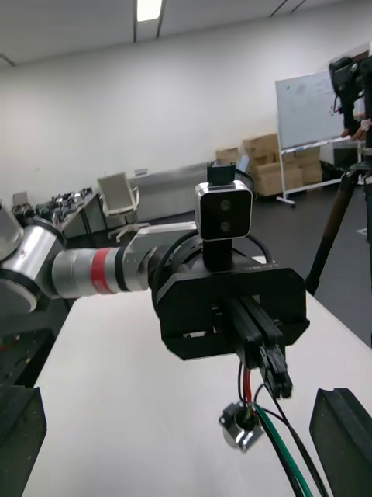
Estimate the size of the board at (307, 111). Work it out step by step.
Real span ≈ 83.7 cm
Edges: (301, 77), (313, 142)
Apparent span = √((313 - 301)² + (142 - 77)²) = 66 px
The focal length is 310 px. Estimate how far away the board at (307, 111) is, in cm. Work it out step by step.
Depth = focal length · real span / apparent span = 310 · 83.7 / 66 = 393.1 cm
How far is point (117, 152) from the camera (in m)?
4.616
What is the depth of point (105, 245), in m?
4.353
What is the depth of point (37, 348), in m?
1.879
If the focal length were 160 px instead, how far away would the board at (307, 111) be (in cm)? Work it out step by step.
Depth = focal length · real span / apparent span = 160 · 83.7 / 66 = 202.9 cm
